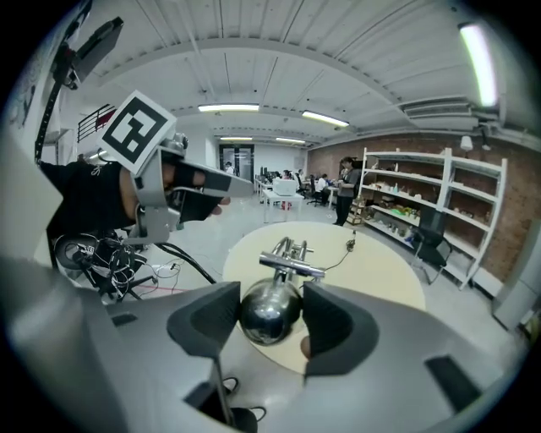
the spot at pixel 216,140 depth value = 4.68 m
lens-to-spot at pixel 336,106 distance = 2.18 m
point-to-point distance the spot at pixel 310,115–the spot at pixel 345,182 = 1.61 m
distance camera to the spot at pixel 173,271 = 1.34 m
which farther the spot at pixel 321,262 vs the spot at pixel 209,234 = the spot at pixel 209,234
